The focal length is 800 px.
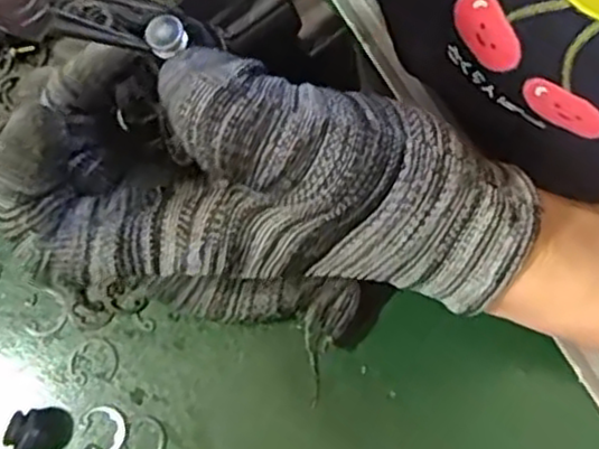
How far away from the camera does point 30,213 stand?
21.8cm

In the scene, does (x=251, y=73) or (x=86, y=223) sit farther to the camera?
(x=86, y=223)

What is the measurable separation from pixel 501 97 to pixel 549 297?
0.200 ft

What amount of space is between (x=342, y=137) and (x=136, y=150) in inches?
3.11

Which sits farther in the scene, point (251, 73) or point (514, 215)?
point (514, 215)

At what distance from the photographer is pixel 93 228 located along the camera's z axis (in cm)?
21.6

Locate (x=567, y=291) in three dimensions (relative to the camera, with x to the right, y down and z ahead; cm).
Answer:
(7.7, 1.9, 22.9)

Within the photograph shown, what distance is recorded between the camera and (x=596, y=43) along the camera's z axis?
191 mm

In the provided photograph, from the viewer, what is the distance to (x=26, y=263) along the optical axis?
220 millimetres

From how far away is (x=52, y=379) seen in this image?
31.8 centimetres

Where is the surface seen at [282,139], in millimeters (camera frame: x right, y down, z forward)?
(-4, -20, 182)

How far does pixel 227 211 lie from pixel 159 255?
0.023 meters

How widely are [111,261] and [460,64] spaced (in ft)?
0.385

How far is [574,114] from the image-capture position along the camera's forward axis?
21.7 centimetres

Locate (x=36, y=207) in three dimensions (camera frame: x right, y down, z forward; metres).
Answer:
(-0.071, -0.005, 0.219)

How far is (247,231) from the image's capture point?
0.206m

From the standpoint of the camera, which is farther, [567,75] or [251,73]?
[567,75]

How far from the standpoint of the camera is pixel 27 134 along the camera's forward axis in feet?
0.707

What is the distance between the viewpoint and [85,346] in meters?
0.320
